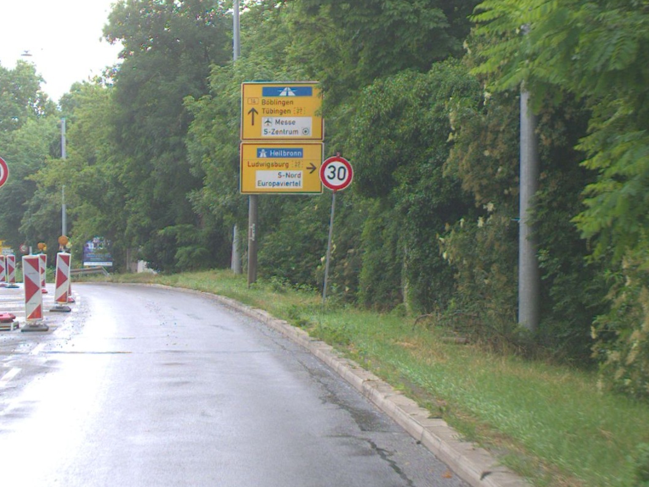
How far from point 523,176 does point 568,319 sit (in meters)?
2.44

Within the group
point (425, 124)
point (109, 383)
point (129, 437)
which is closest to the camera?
point (129, 437)

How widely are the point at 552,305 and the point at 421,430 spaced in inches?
633

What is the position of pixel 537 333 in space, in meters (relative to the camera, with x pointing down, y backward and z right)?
(1.33, -31.40, 3.17)

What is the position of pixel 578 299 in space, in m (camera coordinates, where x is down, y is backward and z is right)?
(0.83, -31.85, 3.82)

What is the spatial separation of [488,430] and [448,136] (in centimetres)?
2149

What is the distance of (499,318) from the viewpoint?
3146 centimetres

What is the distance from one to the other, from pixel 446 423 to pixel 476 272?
20.7m

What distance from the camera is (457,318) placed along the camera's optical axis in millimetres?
31440

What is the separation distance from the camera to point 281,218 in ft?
220

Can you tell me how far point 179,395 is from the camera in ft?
63.2

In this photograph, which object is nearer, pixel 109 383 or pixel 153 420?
pixel 153 420

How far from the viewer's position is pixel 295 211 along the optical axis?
67668mm

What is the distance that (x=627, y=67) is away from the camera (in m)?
11.7

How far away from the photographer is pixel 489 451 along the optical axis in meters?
13.6

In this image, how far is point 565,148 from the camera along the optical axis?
32091 mm

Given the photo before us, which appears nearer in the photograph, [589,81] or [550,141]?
[589,81]

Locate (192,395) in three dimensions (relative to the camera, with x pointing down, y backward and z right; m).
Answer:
(1.39, -19.26, -1.21)

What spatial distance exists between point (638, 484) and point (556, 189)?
21.1m

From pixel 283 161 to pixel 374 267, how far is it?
220 inches

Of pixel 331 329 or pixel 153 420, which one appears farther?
pixel 331 329

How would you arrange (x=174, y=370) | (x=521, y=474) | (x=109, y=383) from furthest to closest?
(x=174, y=370) > (x=109, y=383) > (x=521, y=474)

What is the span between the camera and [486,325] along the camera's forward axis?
103 feet
